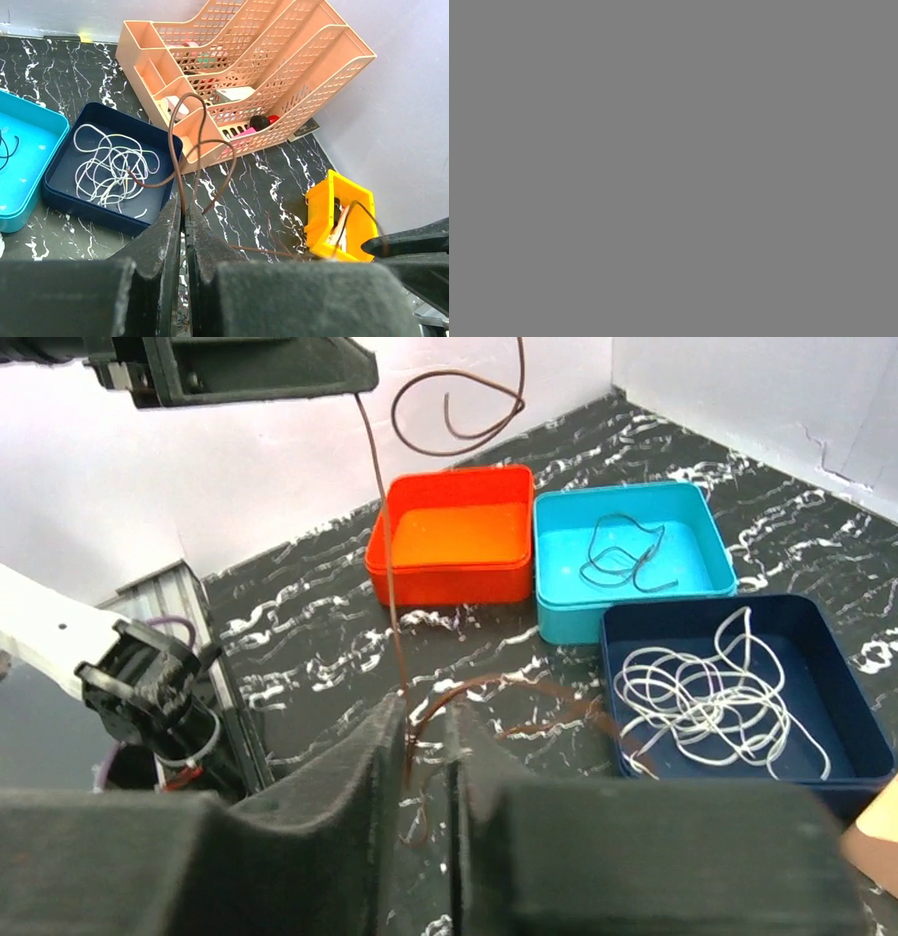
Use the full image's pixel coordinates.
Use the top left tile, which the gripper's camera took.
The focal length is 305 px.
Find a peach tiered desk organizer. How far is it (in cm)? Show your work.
Position in the image: (316, 57)
Edge pixels: (139, 99), (364, 42)
Size in pixels = √((364 − 139)² + (99 − 42)²) = 232 px
Real size ≈ 44.5 cm
Depth = focal length × real size / size in pixels = 305 × 44.5 / 232 = 58.5 cm
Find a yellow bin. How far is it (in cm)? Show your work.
Position in the image: (323, 211)
Edge pixels: (307, 214), (374, 217)
Size in pixels = √((374 − 307)² + (217 − 214)²) = 67 px
Real size ≈ 13.5 cm
Depth = focal length × real size / size in pixels = 305 × 13.5 / 67 = 61.5 cm
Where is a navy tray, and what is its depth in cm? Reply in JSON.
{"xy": [99, 214], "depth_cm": 44.4}
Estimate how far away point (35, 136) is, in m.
0.50
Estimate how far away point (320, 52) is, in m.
0.61
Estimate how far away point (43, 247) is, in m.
0.42
